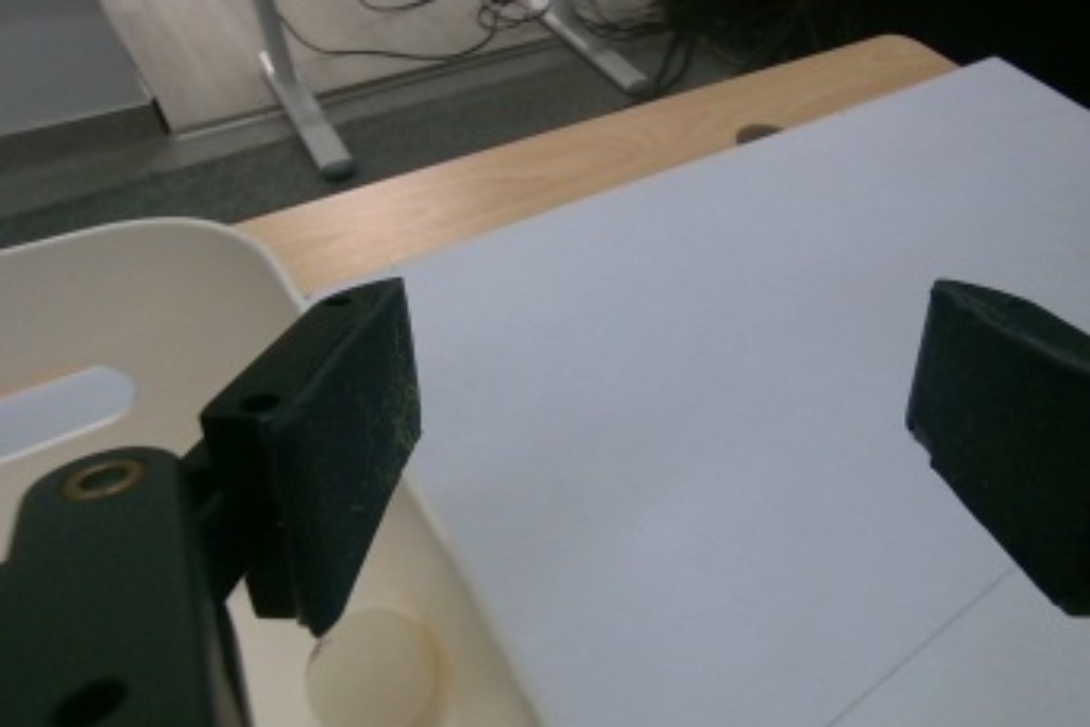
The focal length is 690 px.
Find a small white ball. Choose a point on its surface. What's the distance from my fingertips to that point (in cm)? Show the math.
Where the fingertips would meet: at (651, 353), depth ≈ 10.8 cm
Small white ball: at (368, 677), depth ≈ 22.9 cm
Ahead = object depth − fingertip depth = 22.9 − 10.8 = 12.1 cm
Right of the fingertips ≈ -8.9 cm
Down from the fingertips ≈ 10.3 cm
Distance = √(ahead² + right² + down²) = √(12.1² + (-8.9)² + 10.3²) = 18.2 cm
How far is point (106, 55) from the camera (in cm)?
144.4
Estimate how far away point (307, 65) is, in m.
1.824
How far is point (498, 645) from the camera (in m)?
0.114
